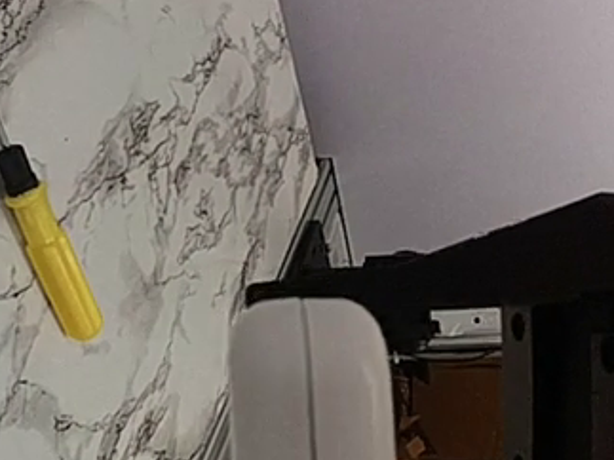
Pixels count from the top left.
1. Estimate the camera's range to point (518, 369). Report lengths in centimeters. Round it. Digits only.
16
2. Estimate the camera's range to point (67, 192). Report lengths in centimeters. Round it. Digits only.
30
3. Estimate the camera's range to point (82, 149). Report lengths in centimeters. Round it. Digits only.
31
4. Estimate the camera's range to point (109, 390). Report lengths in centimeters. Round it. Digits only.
32
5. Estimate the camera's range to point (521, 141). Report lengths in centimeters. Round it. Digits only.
71
